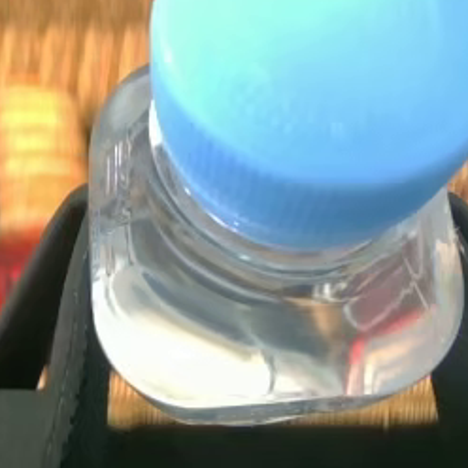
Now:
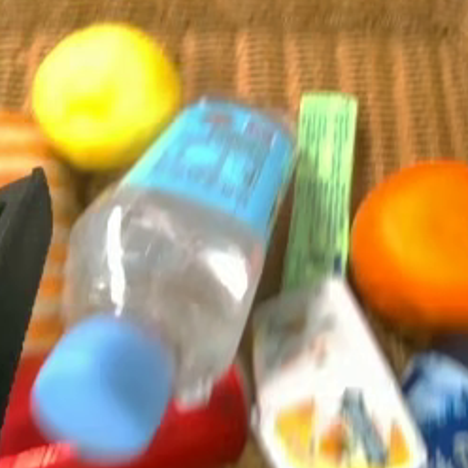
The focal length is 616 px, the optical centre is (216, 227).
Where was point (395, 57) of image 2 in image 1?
hidden
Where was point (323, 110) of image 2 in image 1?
hidden
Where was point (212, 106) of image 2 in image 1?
hidden
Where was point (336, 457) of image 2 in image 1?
hidden
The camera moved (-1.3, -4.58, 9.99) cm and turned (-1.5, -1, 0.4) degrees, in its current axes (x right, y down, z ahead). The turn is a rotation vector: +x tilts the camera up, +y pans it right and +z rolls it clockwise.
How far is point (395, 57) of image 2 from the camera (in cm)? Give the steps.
Match in image 1: hidden, so can't triangulate
Depth by eye ≈ 36.5 cm
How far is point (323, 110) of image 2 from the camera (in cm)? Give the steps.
Match in image 1: hidden, so can't triangulate
Depth by eye ≈ 31.7 cm
